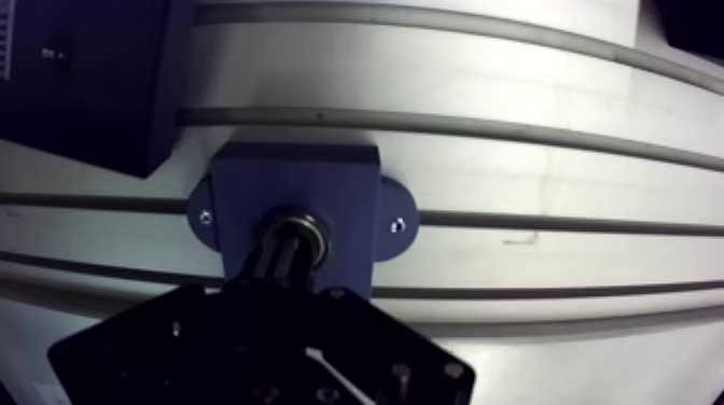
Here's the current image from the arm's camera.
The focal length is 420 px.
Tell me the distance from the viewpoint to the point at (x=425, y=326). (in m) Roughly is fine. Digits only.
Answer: 0.25
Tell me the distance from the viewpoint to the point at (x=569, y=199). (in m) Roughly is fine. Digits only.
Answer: 0.21
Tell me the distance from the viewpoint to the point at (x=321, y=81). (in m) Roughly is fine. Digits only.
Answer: 0.18
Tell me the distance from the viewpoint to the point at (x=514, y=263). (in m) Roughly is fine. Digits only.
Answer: 0.23
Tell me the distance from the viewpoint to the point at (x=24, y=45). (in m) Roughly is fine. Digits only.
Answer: 0.16
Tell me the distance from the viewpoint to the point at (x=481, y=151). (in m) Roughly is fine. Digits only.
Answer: 0.20
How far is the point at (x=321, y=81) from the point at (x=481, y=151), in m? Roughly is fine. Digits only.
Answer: 0.08
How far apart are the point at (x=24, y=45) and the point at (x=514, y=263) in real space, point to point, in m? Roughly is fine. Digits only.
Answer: 0.31
